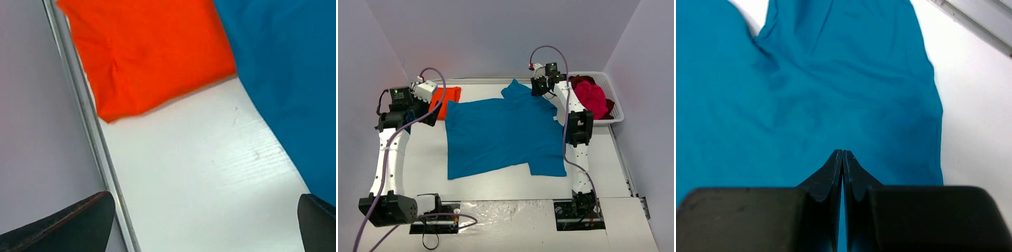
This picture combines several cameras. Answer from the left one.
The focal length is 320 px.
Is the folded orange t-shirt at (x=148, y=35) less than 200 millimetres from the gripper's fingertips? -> Nope.
